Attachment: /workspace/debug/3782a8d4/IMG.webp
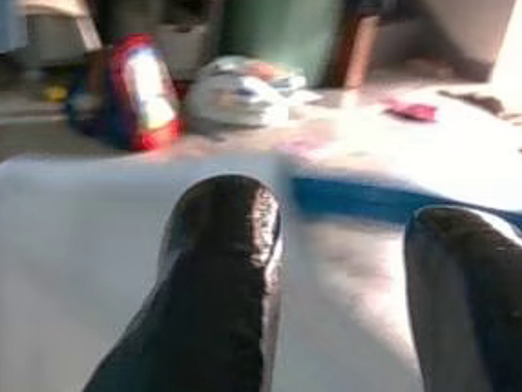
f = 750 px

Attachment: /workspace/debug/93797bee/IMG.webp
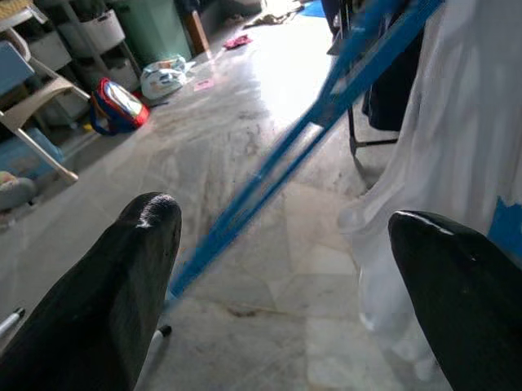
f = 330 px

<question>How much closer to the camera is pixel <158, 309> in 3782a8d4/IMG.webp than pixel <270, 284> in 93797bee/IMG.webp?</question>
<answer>85.7 cm</answer>
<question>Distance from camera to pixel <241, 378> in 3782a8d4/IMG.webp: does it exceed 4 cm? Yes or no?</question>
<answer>yes</answer>
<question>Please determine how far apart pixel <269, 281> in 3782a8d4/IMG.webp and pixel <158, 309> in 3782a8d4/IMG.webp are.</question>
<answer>1.3 cm</answer>
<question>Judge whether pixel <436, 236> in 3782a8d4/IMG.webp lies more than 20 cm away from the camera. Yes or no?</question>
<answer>no</answer>
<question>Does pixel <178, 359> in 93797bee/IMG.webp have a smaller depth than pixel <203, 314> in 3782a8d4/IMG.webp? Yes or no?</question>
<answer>no</answer>
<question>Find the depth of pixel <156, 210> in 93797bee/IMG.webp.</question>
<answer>8.7 cm</answer>
